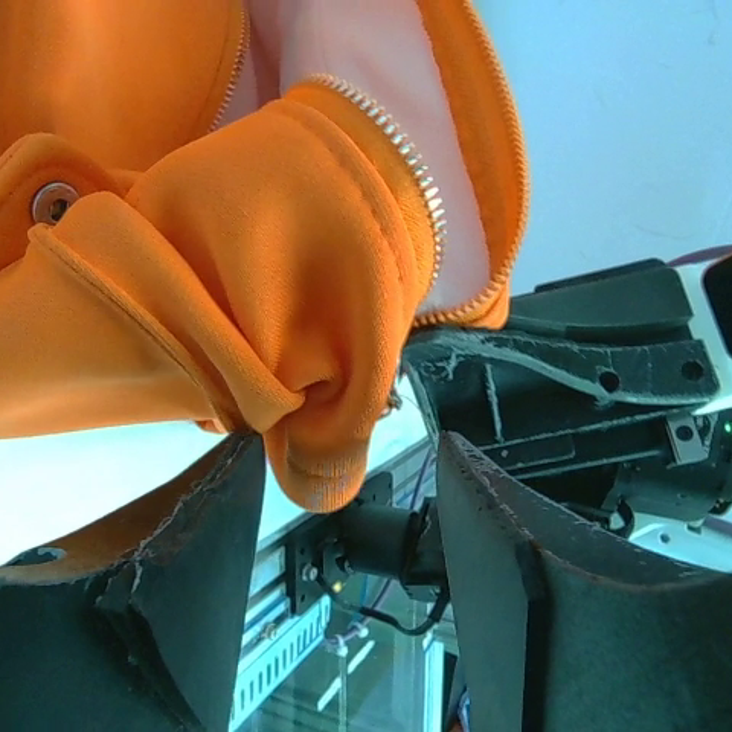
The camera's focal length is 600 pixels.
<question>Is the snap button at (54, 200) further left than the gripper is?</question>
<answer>Yes</answer>
